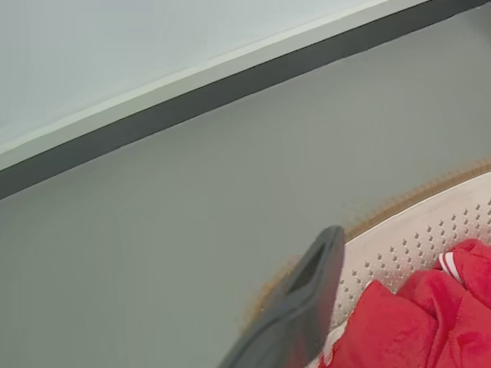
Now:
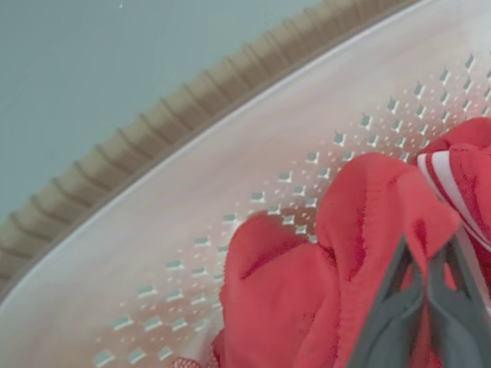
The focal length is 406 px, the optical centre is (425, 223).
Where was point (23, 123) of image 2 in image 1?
[240, 228]
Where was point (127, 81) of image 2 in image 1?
[296, 212]
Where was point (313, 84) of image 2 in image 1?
[398, 220]
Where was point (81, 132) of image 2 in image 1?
[269, 235]
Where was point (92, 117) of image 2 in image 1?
[276, 228]
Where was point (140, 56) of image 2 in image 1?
[304, 200]
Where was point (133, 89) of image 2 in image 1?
[298, 216]
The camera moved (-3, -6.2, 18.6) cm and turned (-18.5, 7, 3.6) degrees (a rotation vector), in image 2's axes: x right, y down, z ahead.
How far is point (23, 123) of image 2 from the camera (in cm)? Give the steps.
Match in image 1: (240, 228)
Lens distortion: too large to triangulate
Depth by eye ≈ 23.1 cm
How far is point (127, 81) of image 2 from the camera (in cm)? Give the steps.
Match in image 1: (296, 212)
Lens distortion: too large to triangulate
Depth by eye ≈ 24.1 cm
